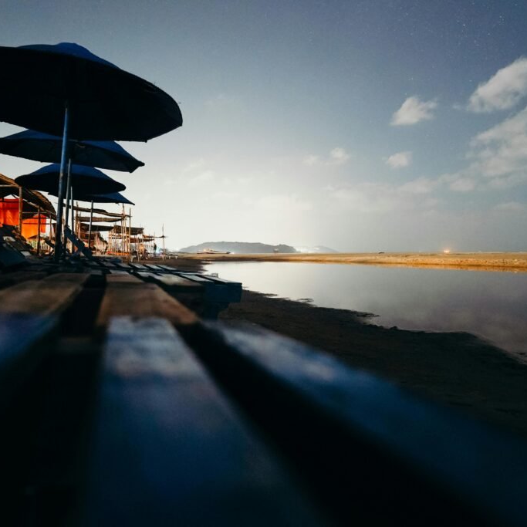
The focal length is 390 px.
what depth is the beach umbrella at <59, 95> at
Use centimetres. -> 349.4 centimetres.
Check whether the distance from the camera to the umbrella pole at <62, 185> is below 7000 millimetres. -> Yes.
